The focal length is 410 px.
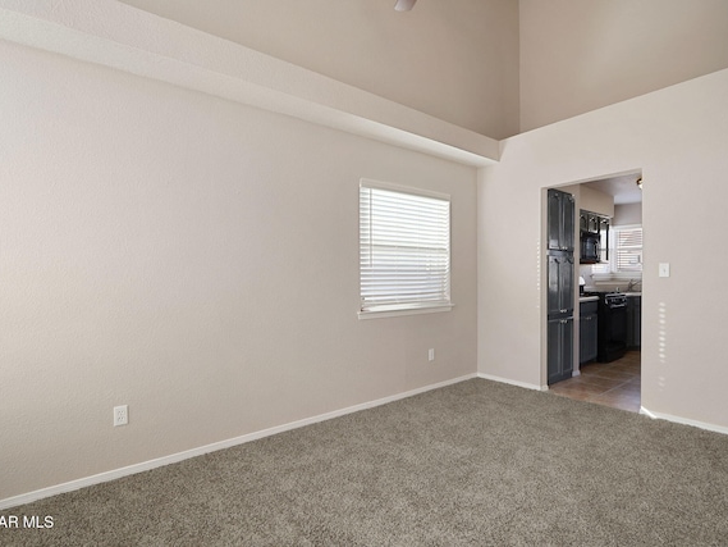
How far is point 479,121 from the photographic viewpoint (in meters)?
4.74

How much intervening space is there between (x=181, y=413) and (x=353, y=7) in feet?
11.6

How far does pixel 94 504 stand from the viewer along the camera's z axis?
2.28 m

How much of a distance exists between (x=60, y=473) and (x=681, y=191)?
187 inches

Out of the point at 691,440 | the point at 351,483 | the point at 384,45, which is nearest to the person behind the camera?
the point at 351,483

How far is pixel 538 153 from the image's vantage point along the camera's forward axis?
168 inches

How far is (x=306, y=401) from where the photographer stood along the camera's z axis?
3.43 m

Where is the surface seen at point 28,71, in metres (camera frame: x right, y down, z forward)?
(-1.84, -1.11, 2.31)

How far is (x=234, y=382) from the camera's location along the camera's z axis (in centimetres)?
305

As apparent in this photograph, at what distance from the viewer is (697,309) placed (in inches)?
125

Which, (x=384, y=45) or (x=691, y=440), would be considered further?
(x=384, y=45)

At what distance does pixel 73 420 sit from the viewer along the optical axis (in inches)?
95.7

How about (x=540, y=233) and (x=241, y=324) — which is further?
(x=540, y=233)

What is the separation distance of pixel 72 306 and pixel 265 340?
1250mm

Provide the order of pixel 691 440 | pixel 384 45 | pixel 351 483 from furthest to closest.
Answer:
1. pixel 384 45
2. pixel 691 440
3. pixel 351 483

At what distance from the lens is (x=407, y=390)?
416 cm

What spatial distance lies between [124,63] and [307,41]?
4.61ft

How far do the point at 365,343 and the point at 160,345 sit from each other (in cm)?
174

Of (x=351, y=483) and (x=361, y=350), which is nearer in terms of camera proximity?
(x=351, y=483)

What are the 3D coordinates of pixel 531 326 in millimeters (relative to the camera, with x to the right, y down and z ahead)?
(1794, 562, 4357)

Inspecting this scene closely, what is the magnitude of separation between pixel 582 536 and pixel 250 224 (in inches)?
108

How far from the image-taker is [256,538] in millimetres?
1952

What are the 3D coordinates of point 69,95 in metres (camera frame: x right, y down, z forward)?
(-1.70, -1.03, 2.42)
